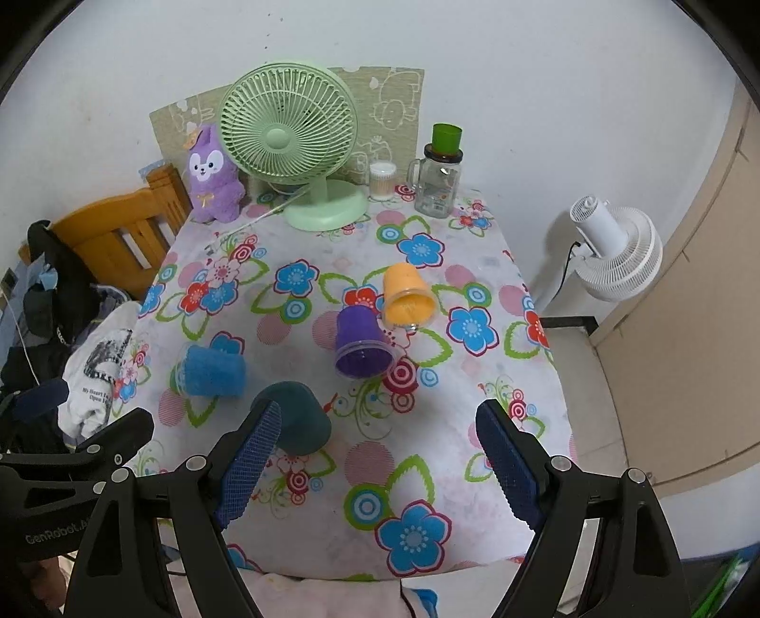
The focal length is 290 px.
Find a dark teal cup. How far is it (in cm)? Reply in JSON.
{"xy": [299, 417], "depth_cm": 23.9}
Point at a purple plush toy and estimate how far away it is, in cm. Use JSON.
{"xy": [211, 175], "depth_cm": 46.8}
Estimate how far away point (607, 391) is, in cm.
109.4
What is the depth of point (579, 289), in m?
1.040
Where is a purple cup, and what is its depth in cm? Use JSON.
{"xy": [362, 343], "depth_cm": 31.7}
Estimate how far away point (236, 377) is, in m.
0.323
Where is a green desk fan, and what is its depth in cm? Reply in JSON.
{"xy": [294, 142], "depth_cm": 33.8}
